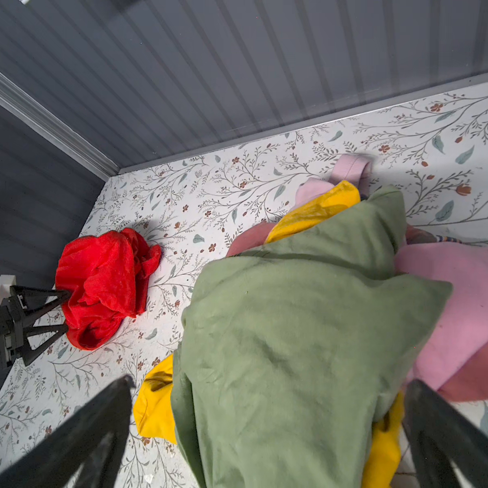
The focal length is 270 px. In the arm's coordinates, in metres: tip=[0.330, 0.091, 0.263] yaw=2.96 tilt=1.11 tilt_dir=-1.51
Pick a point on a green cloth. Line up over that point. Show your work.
Green cloth: at (308, 326)
Spot straight below the gripper: (343, 410)
Offset right in the picture ≈ -0.017 m
Offset up in the picture ≈ 0.054 m
Picture right, in the arm's axes = (cos(yaw), sin(yaw)) = (cos(2.96), sin(2.96)) = (-0.984, 0.181)
Picture up, in the arm's axes = (-sin(yaw), cos(yaw)) = (-0.181, -0.984)
Move = offset right × picture right + offset up × picture up = -0.017 × (-0.984, 0.181) + 0.054 × (-0.181, -0.984) = (0.007, -0.056) m
Goal = tip + move = (0.330, 0.091) + (0.007, -0.056) = (0.337, 0.035) m
Length of the move = √(0.007² + (-0.056)²) = 0.056 m
Lined up to begin with (within 0.02 m)? 0.056 ≥ 0.02, so no
